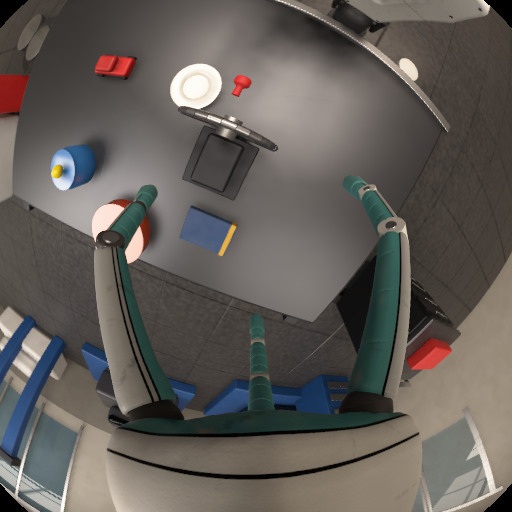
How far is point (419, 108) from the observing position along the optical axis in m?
0.34

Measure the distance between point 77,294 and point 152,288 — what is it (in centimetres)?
115.0

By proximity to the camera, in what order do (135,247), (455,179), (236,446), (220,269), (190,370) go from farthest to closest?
(190,370)
(455,179)
(220,269)
(135,247)
(236,446)

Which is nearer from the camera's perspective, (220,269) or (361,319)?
(220,269)

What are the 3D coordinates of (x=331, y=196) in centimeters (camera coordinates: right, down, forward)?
(19.2, -15.1, 48.7)

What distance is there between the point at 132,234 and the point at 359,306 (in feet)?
5.21

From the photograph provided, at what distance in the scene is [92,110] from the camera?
330mm

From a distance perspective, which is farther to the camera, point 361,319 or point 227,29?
point 361,319

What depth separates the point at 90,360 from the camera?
2195 mm

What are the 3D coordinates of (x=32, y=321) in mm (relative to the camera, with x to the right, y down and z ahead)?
(-4091, 1199, 2024)

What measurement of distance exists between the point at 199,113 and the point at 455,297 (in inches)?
139.47

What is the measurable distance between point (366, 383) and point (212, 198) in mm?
496

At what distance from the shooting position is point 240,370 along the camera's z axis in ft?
7.82

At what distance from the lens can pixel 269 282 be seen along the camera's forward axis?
61.7 centimetres

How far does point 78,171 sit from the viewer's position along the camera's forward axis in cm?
35.3

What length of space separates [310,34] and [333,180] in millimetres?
392

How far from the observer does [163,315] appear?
72.66 inches

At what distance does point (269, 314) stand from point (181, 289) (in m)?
0.82

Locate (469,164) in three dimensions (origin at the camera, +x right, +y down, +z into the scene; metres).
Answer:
(2.065, -0.885, 1.075)

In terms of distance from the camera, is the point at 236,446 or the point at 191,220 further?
the point at 191,220

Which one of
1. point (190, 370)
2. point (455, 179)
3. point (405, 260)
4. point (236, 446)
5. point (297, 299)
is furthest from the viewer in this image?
point (190, 370)

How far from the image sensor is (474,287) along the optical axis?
75.47 inches

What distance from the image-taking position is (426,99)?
0.31 m
